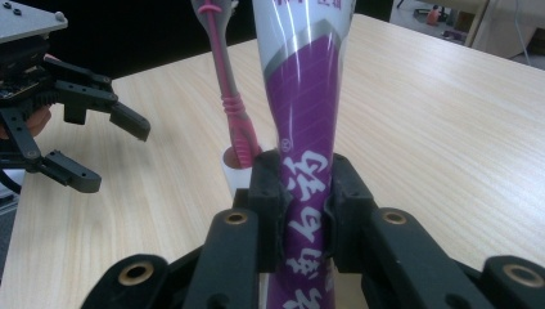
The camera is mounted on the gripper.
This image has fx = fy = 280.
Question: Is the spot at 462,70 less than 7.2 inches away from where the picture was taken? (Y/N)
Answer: N.

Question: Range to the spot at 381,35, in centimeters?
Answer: 46.3 centimeters.

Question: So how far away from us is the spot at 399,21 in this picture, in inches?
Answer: 88.3 inches.

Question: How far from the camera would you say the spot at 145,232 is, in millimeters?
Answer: 225 millimeters.

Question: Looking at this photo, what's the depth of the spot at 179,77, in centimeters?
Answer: 41.6 centimeters.

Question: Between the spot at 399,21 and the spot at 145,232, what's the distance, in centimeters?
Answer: 258.4 centimeters.

